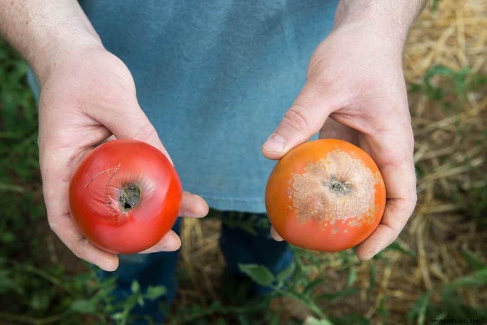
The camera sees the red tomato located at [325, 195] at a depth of 49.4 cm.
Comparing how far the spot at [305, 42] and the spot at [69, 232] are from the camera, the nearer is the spot at [69, 232].
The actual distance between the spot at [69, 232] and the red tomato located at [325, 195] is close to 18.7 cm.
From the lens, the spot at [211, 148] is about 64.6 cm away.
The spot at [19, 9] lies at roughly 56.0 cm from the camera.
